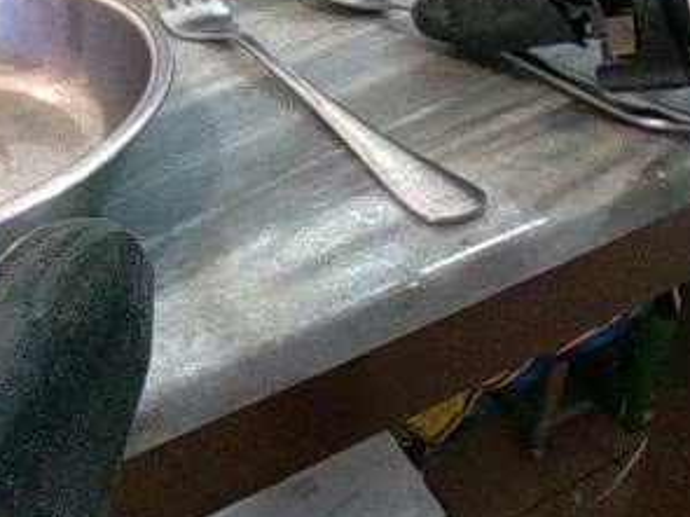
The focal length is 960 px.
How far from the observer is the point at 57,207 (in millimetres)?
201

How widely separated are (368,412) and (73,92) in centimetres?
12.4

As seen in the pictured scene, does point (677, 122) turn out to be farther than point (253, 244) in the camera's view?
Yes

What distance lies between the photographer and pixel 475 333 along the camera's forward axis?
10.37 inches

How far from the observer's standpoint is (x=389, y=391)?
0.836 feet

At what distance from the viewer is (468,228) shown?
242 millimetres

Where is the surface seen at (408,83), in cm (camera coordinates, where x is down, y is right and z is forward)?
(-5.6, 2.1, 30.3)

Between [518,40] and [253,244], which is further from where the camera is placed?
[518,40]

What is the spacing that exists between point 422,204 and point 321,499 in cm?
54.0

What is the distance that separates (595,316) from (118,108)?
15.8 cm

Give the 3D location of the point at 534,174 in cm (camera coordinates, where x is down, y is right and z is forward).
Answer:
(-2.3, 5.2, 25.9)

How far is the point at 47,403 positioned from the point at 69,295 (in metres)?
0.012

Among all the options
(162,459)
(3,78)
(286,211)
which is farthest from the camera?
(3,78)

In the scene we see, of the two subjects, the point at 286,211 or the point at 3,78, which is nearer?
the point at 286,211

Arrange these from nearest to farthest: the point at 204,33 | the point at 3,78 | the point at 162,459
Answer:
the point at 162,459
the point at 3,78
the point at 204,33

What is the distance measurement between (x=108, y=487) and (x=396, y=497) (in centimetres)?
68.4

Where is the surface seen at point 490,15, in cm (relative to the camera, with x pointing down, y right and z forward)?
(-7.5, 4.5, 28.9)

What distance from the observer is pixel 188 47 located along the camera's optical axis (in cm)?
32.2

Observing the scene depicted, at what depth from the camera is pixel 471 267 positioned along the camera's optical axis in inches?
9.37

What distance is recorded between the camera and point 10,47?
0.934ft

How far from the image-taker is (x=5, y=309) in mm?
79

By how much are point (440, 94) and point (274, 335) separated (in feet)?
0.378

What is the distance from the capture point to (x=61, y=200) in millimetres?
200
